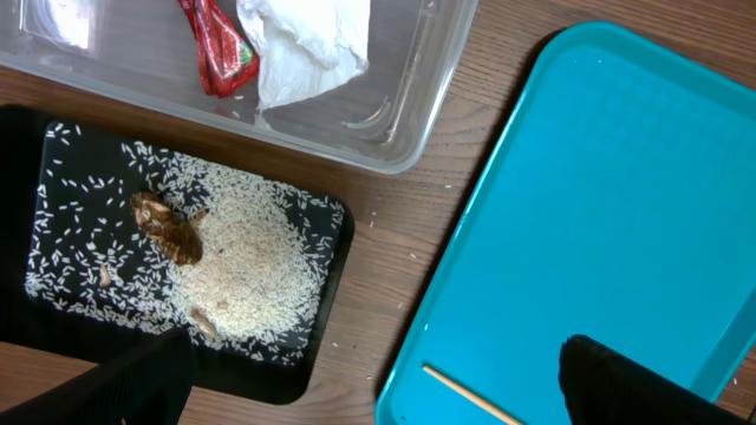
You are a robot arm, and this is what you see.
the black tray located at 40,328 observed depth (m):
0.329
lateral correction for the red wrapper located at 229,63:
left
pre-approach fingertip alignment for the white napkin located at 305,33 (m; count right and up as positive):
(-0.051, 0.068)
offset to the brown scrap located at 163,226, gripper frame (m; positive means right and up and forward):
(-0.172, -0.071, 0.198)
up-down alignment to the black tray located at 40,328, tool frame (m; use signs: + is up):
-0.162
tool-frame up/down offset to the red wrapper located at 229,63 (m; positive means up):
0.048
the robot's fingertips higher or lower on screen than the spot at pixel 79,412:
higher
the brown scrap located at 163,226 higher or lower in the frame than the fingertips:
higher
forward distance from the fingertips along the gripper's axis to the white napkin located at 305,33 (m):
0.221
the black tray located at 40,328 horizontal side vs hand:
left
